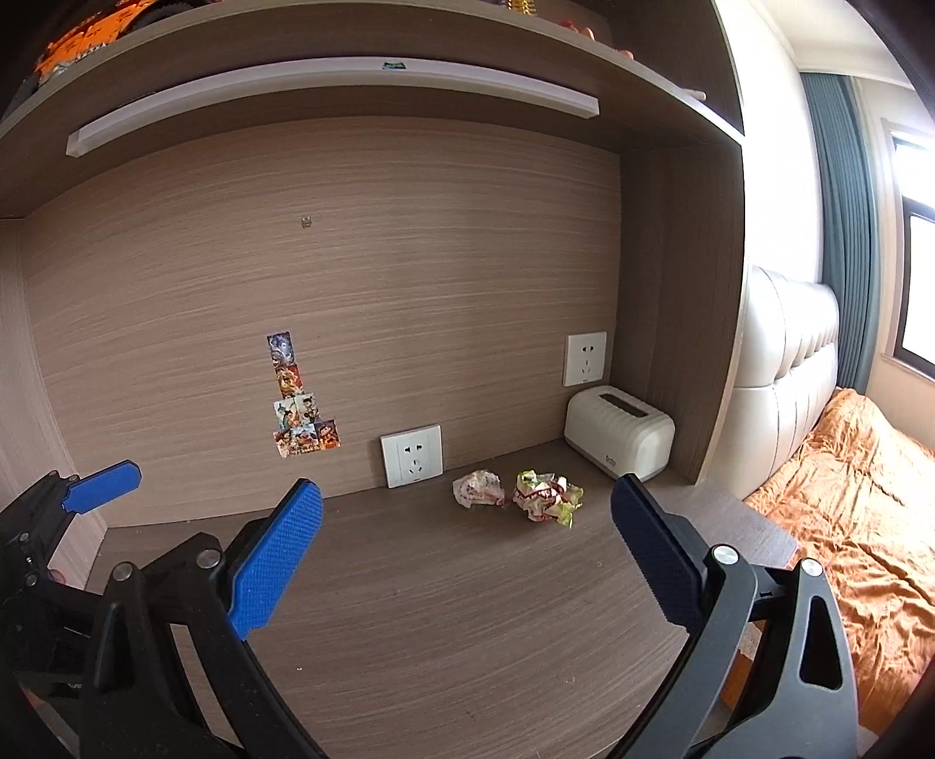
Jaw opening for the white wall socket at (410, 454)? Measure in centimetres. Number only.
8.3

